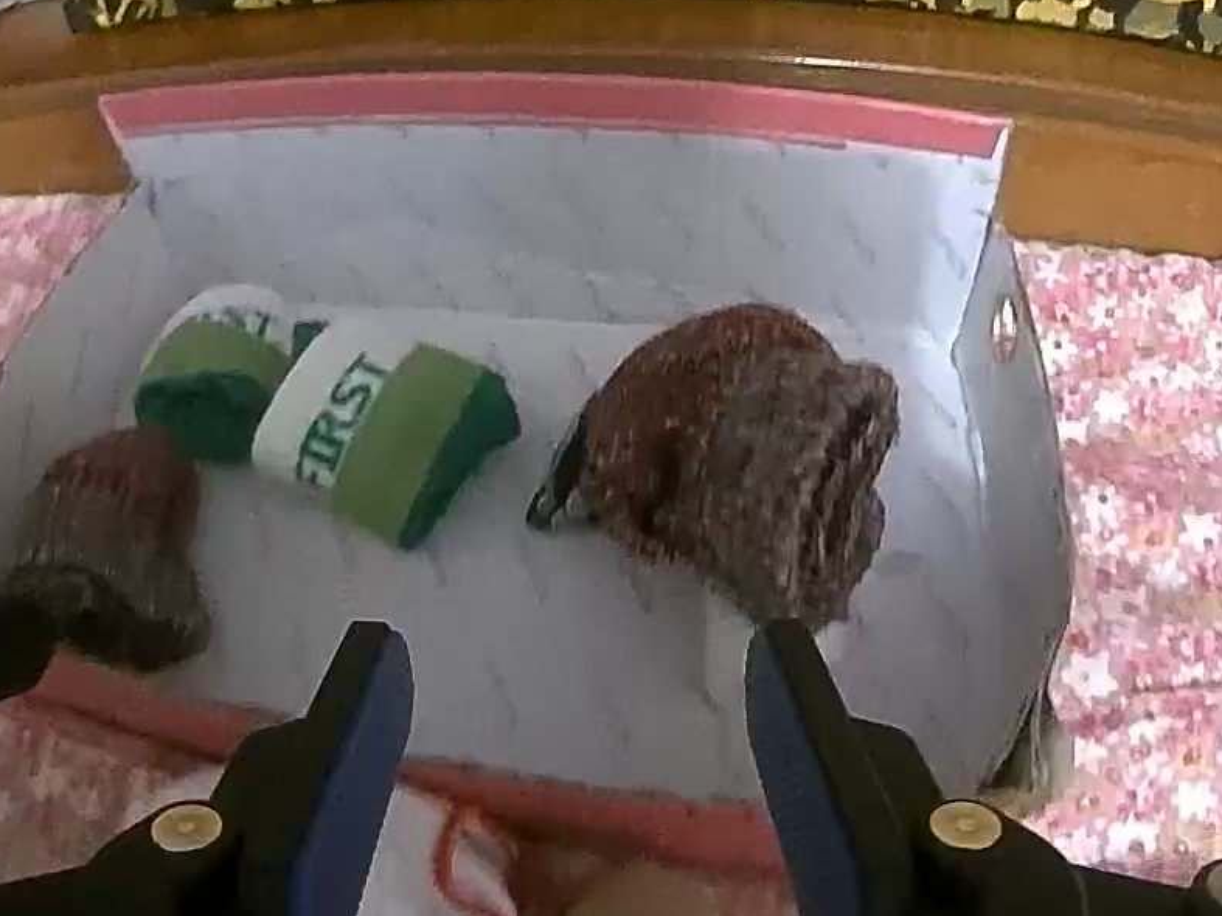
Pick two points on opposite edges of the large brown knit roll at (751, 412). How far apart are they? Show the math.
Real span ~ 5.8 cm
Edges: (685, 568), (794, 314)
Span in the image = sqrt((794 - 685)**2 + (568 - 314)**2) = 276 px
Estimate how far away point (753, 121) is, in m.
0.23
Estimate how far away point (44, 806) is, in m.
0.20
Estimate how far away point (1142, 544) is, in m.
0.23
